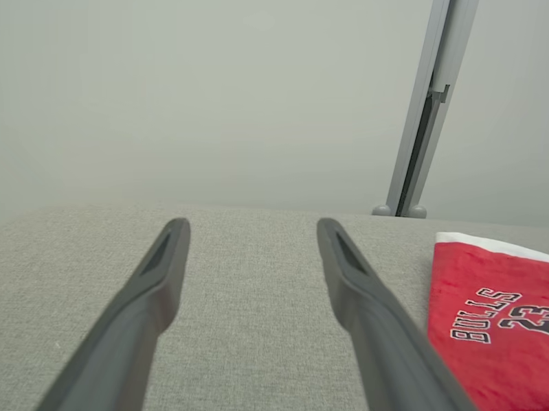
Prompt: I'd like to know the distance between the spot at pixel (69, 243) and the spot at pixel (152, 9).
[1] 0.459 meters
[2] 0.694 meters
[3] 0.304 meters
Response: [1]

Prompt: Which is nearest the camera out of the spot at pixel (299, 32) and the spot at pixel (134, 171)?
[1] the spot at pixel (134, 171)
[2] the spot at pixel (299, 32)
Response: [2]

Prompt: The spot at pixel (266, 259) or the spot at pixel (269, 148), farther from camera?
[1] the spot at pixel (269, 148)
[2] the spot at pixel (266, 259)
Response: [1]

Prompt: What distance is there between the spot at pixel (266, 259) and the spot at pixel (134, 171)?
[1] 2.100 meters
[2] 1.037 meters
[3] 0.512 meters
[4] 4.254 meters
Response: [3]

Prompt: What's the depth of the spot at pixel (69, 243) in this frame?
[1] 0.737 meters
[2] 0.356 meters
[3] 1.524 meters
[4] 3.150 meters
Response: [2]

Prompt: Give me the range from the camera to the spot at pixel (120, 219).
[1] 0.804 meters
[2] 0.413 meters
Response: [2]

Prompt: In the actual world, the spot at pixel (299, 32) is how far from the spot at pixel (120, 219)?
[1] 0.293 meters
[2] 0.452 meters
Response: [2]

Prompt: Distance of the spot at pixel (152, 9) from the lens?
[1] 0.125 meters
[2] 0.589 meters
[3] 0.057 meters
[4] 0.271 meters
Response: [2]

